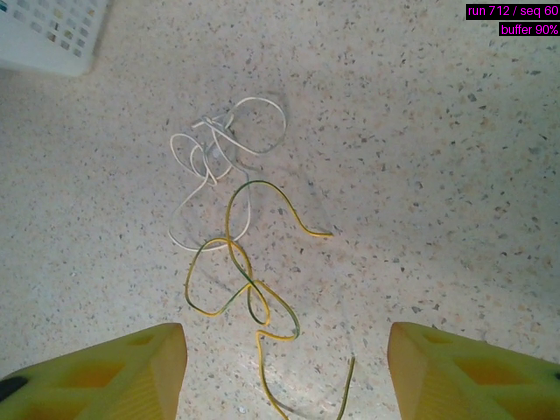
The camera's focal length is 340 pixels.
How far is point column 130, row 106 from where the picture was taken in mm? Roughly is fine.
311 millimeters.
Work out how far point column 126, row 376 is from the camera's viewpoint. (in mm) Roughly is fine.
66 millimeters.
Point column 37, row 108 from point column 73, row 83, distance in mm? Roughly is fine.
71 millimeters.
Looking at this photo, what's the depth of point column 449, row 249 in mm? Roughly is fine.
171 millimeters.
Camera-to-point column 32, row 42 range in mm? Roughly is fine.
288 millimeters.
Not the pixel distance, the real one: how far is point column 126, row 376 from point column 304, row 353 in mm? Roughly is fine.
149 millimeters.
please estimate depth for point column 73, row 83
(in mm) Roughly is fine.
364 millimeters.
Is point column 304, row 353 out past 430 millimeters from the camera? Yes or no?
No.
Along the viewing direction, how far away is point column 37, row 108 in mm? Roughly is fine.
395 millimeters.
